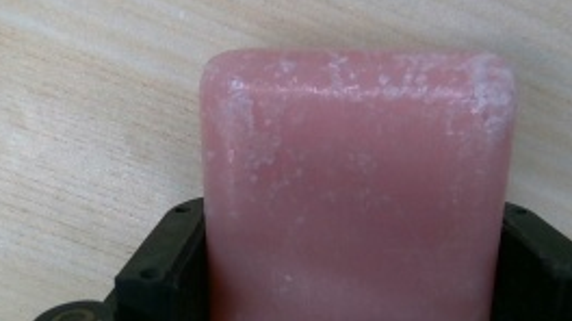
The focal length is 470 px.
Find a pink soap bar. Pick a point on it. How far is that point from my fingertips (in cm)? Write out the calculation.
Where the fingertips would meet: pixel (341, 228), depth ≈ 11.2 cm
Pink soap bar: pixel (358, 137), depth ≈ 7.2 cm
Ahead = object depth - fingertip depth = 7.2 - 11.2 = -4.0 cm
Right of the fingertips ≈ -0.1 cm
Down from the fingertips ≈ -1.6 cm
Total distance = √(ahead² + right² + down²) = √((-4.0)² + (-0.1)² + (-1.6)²) = 4.3 cm
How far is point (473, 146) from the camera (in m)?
0.071
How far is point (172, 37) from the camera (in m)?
0.102
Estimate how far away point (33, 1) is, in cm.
10.2
